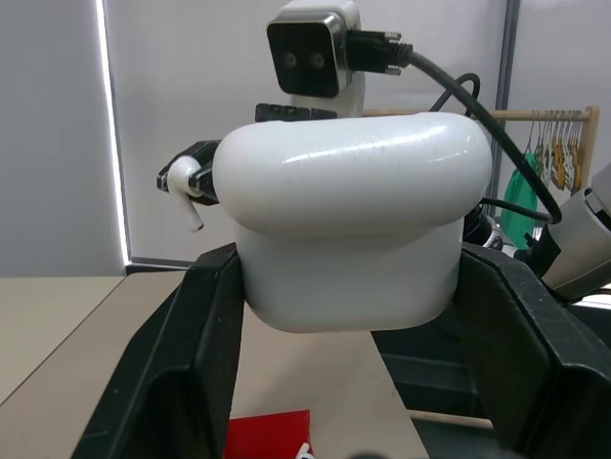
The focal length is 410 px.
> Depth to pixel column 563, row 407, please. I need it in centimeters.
I'd estimate 6.1 centimeters.
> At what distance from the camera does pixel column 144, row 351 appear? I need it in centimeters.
Approximately 6.4 centimeters.
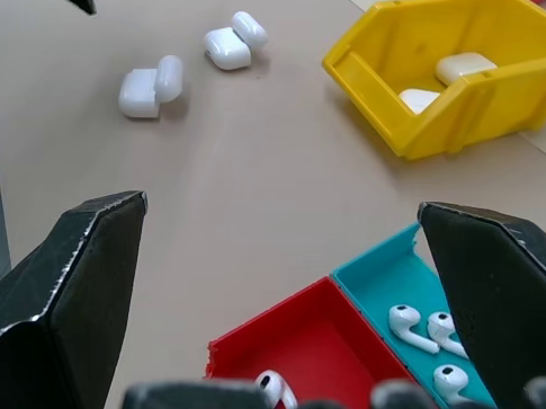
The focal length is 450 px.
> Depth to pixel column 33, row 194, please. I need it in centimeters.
I'd estimate 29.7 centimeters.
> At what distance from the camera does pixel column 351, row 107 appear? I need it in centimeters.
Approximately 39.1 centimeters.
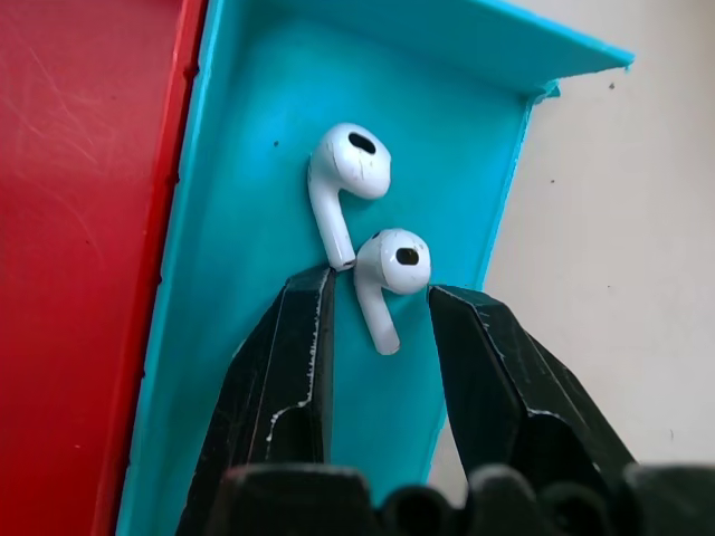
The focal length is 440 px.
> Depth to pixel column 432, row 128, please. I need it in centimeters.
I'd estimate 10.4 centimeters.
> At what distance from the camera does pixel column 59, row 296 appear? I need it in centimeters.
Approximately 8.7 centimeters.
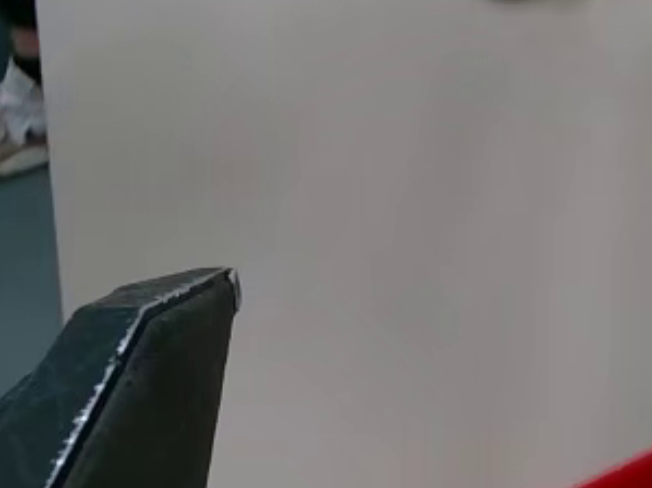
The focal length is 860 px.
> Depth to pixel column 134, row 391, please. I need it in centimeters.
I'd estimate 7.0 centimeters.
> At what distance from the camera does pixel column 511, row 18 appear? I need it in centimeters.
Approximately 37.8 centimeters.
